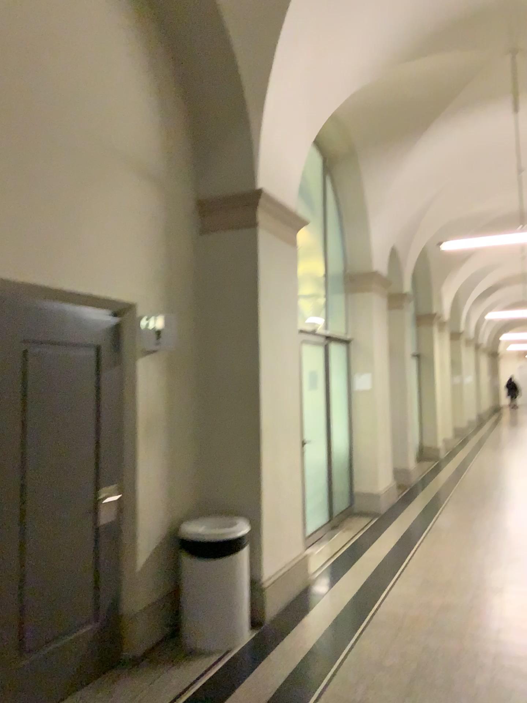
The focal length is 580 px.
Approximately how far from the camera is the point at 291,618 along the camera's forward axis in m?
4.25

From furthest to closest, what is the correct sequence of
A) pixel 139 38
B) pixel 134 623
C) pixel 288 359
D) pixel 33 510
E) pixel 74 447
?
pixel 288 359 → pixel 139 38 → pixel 134 623 → pixel 74 447 → pixel 33 510

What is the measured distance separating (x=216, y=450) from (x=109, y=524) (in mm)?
971

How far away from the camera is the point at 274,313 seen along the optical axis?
4.51 m

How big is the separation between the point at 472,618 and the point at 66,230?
3.71 meters

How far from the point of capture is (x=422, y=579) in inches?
192

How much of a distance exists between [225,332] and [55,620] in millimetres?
2102

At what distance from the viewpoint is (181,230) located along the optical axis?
170 inches

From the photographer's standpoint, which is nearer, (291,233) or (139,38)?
(139,38)

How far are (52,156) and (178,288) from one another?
140 cm

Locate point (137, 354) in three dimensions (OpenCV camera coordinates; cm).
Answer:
(-79, 7, 370)

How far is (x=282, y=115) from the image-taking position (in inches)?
180

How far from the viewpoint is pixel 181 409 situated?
4.19 metres

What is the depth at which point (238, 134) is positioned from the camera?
13.8ft

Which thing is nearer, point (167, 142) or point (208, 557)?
point (208, 557)

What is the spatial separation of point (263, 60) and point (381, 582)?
4.16 m

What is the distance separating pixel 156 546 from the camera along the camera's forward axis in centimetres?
375

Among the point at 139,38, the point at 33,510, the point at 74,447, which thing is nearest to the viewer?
the point at 33,510

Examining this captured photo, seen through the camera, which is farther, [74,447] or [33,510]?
[74,447]

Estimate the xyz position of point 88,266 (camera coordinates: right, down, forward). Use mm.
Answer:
(-992, -440, 3318)

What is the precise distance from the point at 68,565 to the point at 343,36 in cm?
417

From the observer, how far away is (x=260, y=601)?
13.6 ft

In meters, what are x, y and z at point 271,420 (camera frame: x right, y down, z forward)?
(0.07, 0.57, 4.38)
